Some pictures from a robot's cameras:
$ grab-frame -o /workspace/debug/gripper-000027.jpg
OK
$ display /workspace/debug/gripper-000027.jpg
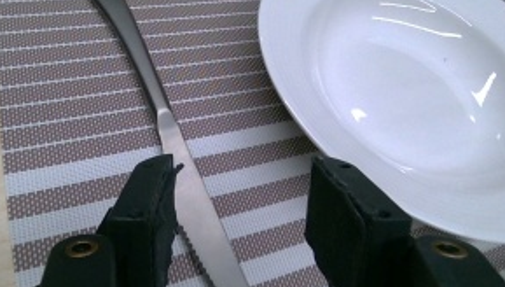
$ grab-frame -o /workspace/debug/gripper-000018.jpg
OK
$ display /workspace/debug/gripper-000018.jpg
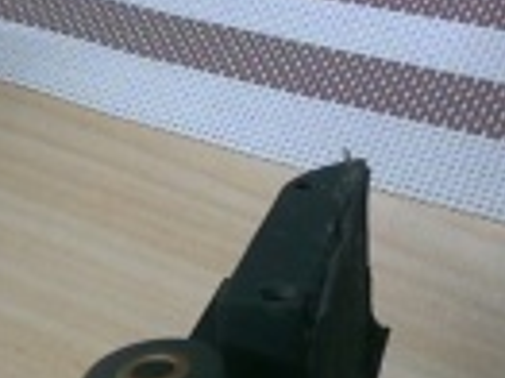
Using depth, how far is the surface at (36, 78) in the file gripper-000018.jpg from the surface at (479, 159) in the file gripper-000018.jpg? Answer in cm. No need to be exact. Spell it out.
Ten centimetres.
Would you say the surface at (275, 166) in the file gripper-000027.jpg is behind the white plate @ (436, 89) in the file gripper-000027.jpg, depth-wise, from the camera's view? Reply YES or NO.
NO.
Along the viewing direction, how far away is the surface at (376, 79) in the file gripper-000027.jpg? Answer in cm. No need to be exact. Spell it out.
Twenty-five centimetres.
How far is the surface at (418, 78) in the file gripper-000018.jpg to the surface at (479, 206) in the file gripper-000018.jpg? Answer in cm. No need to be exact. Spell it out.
Three centimetres.
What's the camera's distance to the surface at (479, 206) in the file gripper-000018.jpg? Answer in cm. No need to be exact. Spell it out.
Fourteen centimetres.
